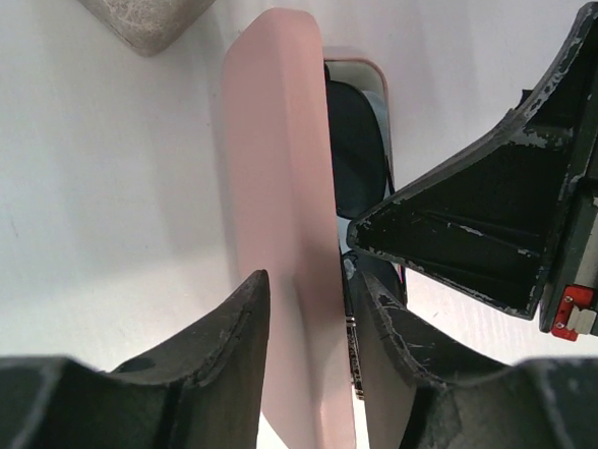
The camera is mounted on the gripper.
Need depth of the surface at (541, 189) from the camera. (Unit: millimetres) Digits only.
141
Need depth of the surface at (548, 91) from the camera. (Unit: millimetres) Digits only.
127
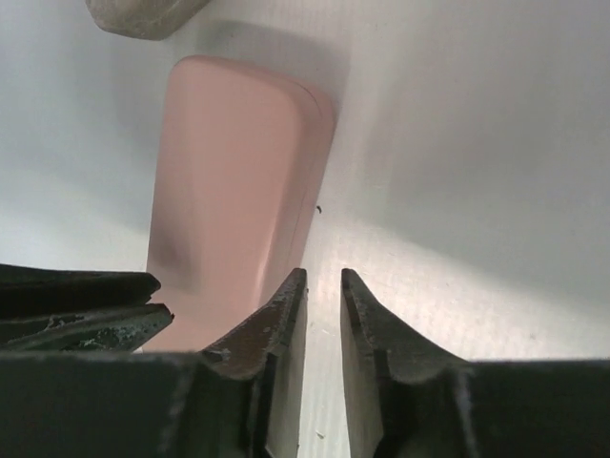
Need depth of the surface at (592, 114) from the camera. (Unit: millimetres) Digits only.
123
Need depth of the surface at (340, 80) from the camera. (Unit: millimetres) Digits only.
162
